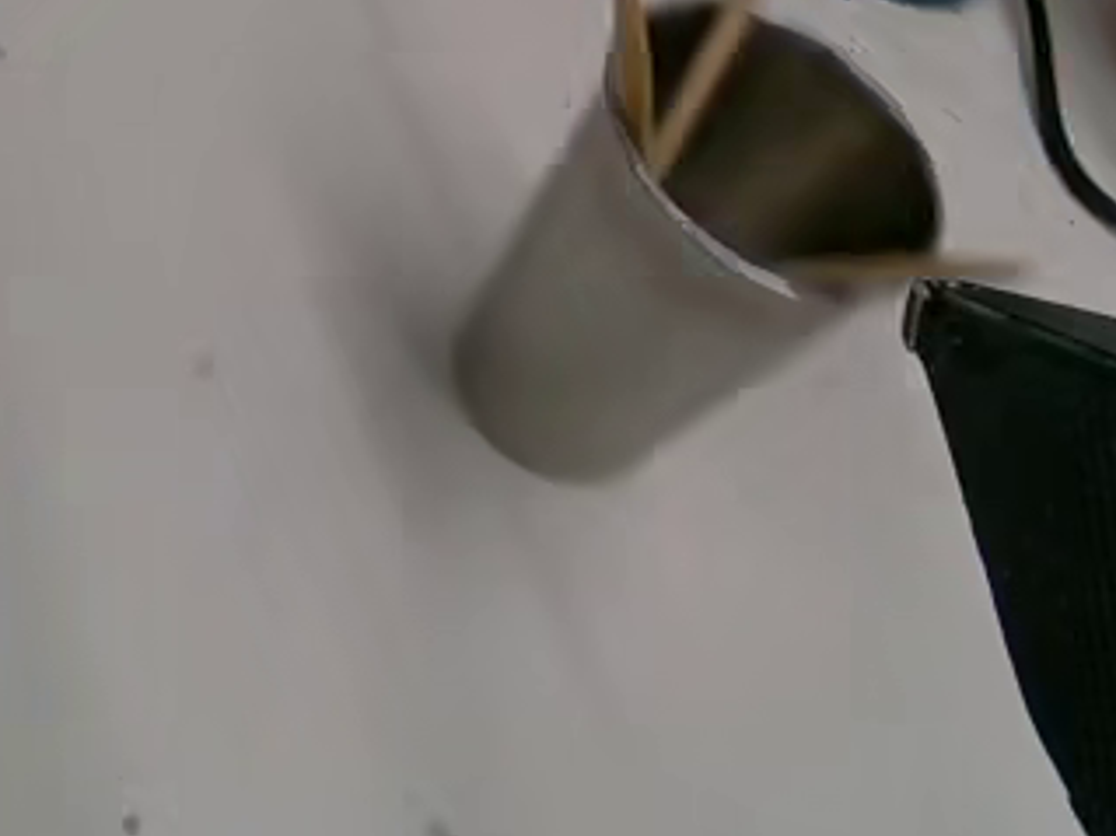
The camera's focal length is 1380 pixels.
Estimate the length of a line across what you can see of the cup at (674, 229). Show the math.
Actual span ~ 10.1 cm
Endpoints: (460, 393), (866, 83)
Span in pixels = sqrt((866 - 460)**2 + (393 - 83)**2) = 511 px
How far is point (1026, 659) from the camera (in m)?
0.09
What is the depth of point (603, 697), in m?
0.26
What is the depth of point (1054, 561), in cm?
8.5
